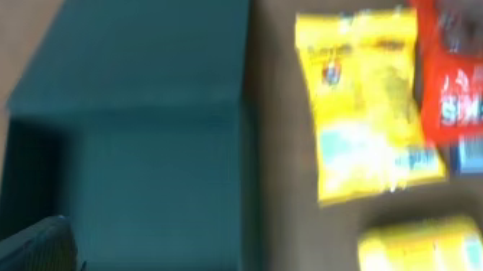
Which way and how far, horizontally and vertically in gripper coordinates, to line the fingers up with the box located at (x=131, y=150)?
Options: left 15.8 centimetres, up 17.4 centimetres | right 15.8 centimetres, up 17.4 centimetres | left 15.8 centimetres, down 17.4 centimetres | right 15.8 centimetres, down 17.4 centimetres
left 15.8 centimetres, down 17.4 centimetres
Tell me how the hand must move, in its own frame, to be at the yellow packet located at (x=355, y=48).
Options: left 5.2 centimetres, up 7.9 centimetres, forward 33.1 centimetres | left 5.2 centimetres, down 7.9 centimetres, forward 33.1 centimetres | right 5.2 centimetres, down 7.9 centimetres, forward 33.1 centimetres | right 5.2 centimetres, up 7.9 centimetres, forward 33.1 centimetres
right 5.2 centimetres, down 7.9 centimetres, forward 33.1 centimetres
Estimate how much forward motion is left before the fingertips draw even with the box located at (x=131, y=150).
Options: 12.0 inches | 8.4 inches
12.0 inches
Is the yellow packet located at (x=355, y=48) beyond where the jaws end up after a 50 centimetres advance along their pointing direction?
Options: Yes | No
No
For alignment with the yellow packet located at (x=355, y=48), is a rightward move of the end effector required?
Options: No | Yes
Yes
